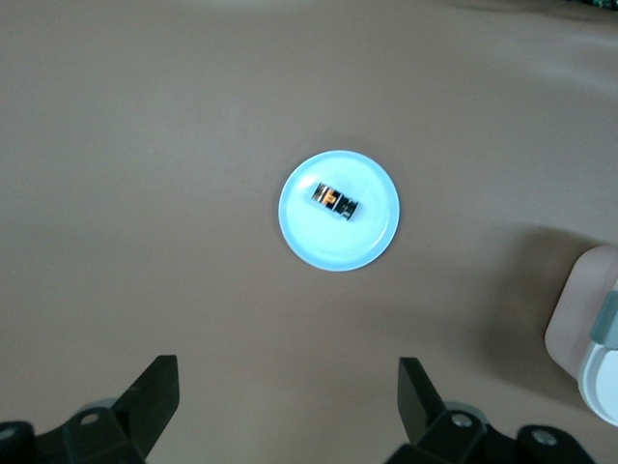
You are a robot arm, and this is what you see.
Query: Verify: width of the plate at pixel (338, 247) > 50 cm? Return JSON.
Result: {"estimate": false}
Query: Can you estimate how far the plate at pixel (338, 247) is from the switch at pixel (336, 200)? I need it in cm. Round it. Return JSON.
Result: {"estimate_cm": 8}
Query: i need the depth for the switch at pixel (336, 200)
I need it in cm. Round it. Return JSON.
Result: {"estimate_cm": 56}
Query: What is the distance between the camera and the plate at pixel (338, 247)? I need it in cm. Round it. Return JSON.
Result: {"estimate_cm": 59}
